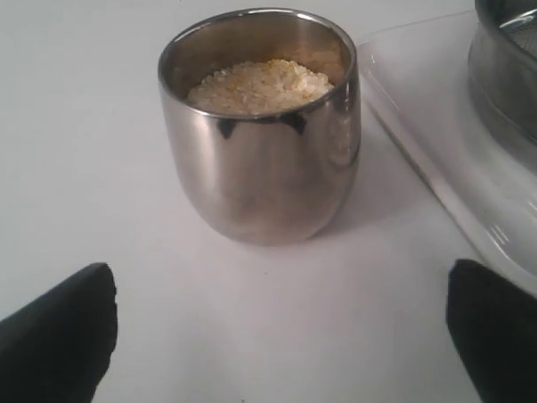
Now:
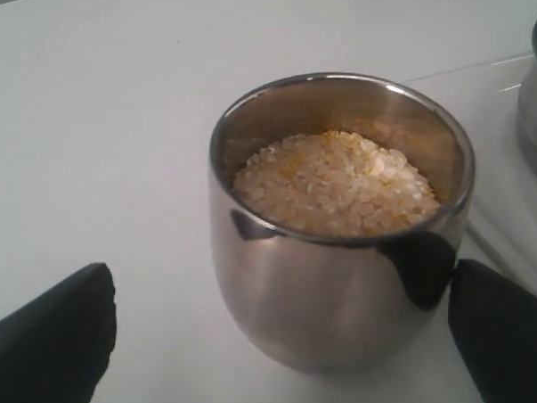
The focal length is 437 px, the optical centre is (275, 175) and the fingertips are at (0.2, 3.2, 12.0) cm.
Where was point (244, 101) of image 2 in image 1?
[190, 31]
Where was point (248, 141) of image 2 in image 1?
[205, 66]
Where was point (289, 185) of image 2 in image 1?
[231, 97]
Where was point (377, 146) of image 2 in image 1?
[307, 70]
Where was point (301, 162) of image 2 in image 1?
[242, 81]
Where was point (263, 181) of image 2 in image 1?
[210, 94]
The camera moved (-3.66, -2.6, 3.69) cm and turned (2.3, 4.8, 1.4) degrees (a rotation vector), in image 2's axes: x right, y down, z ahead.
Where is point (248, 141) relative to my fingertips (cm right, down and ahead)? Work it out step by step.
Match in image 1: (205, 66)
Lens distortion: small
Without the rotation = (205, 66) rotated by (-2.3, -4.8, -1.4) degrees = (165, 85)
Disparity in x = 165 - 248 = -83 px
Pixels from centre = 165 - 275 = -110 px
Depth = (focal length · move right - pixels from centre · move ahead) / disparity = (437 · (-3.66) - (-110) · 3.69) / (-83) = (-1599.42 - (-405.9)) / (-83) = -1193.52 / (-83) = 14.4 cm
Right of the camera = (x - centre x) · depth / focal length = (248 - 275) · 14.4 / 437 = -0.9 cm
Down from the camera = (y - centre y) · depth / focal length = (141 - 175) · 14.4 / 437 = -1.1 cm
Offset = (right, down, depth) - fingertips = (-0.9, -1.1, 14.4) - (0.2, 3.2, 12.0) = (-1.1, -4.3, 2.4) cm
Is that point where the fingertips would close? no
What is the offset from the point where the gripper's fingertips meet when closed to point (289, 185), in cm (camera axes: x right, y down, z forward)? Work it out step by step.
Match in image 1: (231, 97)
Lens distortion: small
Without the rotation = (231, 97) rotated by (-2.3, -4.8, -1.4) degrees = (192, 116)
Disparity in x = 192 - 289 = -97 px
Pixels from centre = 192 - 275 = -83 px
Depth = (focal length · move right - pixels from centre · move ahead) / disparity = (437 · (-3.66) - (-83) · 3.69) / (-97) = (-1599.42 - (-306.27)) / (-97) = -1293.15 / (-97) = 13.3 cm
Right of the camera = (x - centre x) · depth / focal length = (289 - 275) · 13.3 / 437 = 0.4 cm
Down from the camera = (y - centre y) · depth / focal length = (185 - 175) · 13.3 / 437 = 0.3 cm
Offset = (right, down, depth) - fingertips = (0.4, 0.3, 13.3) - (0.2, 3.2, 12.0) = (0.2, -2.9, 1.3) cm
Is that point where the fingertips would close? no
